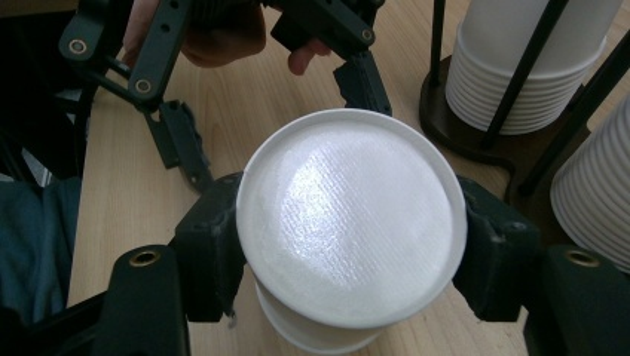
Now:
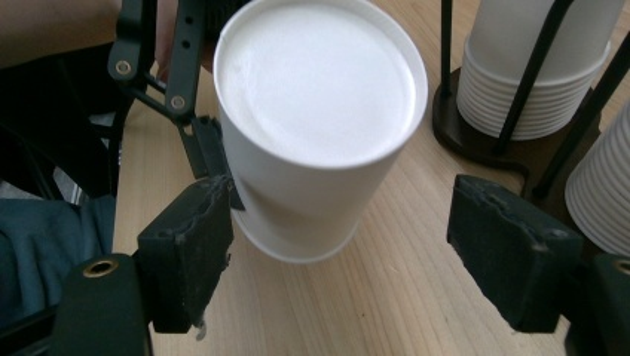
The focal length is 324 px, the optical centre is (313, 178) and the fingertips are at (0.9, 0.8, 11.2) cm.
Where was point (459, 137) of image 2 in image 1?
[446, 128]
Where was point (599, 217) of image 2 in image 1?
[584, 218]
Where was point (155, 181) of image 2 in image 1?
[124, 165]
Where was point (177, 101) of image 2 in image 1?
[142, 85]
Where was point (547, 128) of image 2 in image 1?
[537, 123]
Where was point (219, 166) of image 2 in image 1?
[193, 155]
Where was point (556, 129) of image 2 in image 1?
[546, 124]
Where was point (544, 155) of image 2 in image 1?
[532, 152]
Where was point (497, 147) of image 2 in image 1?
[484, 141]
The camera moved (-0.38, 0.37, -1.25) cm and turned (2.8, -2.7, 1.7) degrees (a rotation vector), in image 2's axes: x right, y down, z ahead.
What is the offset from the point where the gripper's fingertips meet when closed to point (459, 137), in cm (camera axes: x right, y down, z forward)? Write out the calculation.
In image 1: (446, 128)
Lens distortion: small
With the camera's turn undone = (446, 128) rotated by (-2.8, 2.7, -1.7) degrees = (462, 139)
Parallax in x = 462 - 459 = 3 px, too small to triangulate
Depth by eye ~ 23.1 cm
Right of the camera = (x - centre x) * depth / focal length = (459 - 313) * 23.1 / 324 = 10.4 cm
Down from the camera = (y - centre y) * depth / focal length = (137 - 178) * 23.1 / 324 = -2.9 cm
Offset = (right, down, depth) - fingertips = (10.4, -2.9, 23.1) - (0.9, 0.8, 11.2) = (9.5, -3.7, 11.9) cm
Is that point where the fingertips would close? no
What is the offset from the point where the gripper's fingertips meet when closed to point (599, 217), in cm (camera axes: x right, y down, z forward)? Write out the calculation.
In image 1: (584, 218)
Lens distortion: small
With the camera's turn undone = (584, 218) rotated by (-2.8, 2.7, -1.7) degrees = (614, 228)
Parallax in x = 614 - 599 = 15 px
Pixels from centre = 614 - 313 = 301 px
Depth = (focal length * move right - pixels from centre * move ahead) / parallax = (324 * (-0.38) - 301 * (-1.25)) / 15 = (-123.12 - (-376.25)) / 15 = 253.13 / 15 = 16.9 cm
Right of the camera ~ 15.1 cm
Down from the camera ~ 2.0 cm
Offset = (right, down, depth) - fingertips = (15.1, 2.0, 16.9) - (0.9, 0.8, 11.2) = (14.2, 1.2, 5.7) cm
Is that point where the fingertips would close? no
